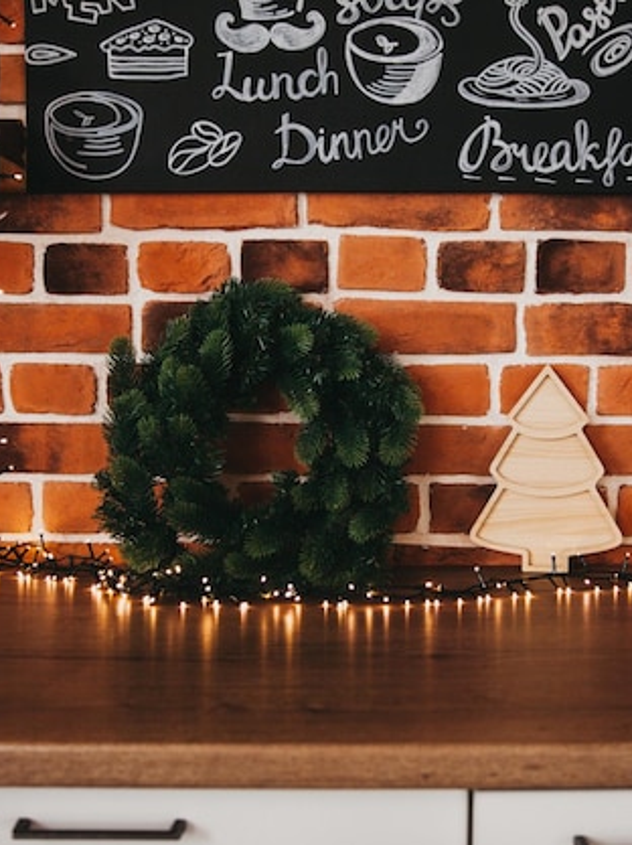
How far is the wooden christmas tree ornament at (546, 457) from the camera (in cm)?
126.7
